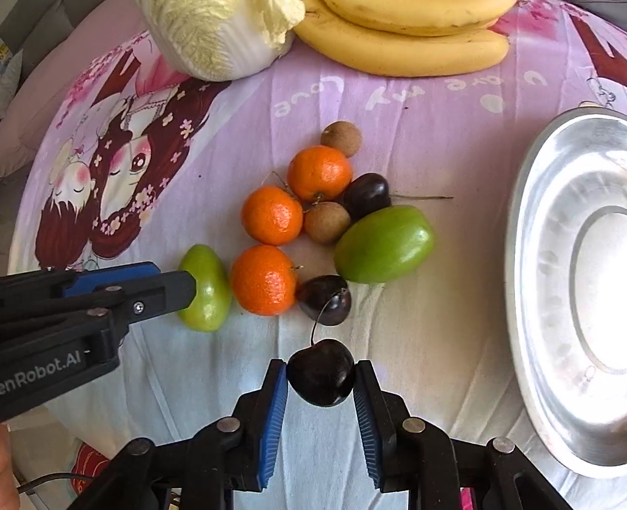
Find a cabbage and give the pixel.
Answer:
(213, 7)

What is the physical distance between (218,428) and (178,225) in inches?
6.98

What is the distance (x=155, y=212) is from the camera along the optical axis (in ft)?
0.733

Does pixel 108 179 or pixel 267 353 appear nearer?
pixel 267 353

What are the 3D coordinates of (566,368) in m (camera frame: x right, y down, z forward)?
(0.151, 0.062, 0.122)

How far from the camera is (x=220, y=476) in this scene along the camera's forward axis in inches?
1.99

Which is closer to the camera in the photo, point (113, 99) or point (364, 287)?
point (364, 287)

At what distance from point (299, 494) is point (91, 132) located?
431mm

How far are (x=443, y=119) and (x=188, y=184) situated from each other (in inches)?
7.53

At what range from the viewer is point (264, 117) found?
20.9cm

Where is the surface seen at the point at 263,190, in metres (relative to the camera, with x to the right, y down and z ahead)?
(-0.028, -0.036, 0.166)

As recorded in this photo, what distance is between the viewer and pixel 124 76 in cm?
29.6

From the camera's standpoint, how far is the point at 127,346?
209mm

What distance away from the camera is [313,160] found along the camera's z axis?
0.159 metres

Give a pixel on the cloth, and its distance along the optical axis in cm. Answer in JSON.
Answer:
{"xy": [448, 149], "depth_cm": 16.7}

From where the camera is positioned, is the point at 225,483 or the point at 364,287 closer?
the point at 225,483

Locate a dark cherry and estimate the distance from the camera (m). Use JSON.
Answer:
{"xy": [321, 379], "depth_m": 0.110}

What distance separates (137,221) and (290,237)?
15.4cm

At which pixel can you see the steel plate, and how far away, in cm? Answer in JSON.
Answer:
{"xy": [551, 375], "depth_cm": 12.4}

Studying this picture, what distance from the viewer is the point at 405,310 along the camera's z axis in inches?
6.21

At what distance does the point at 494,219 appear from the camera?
15.2cm
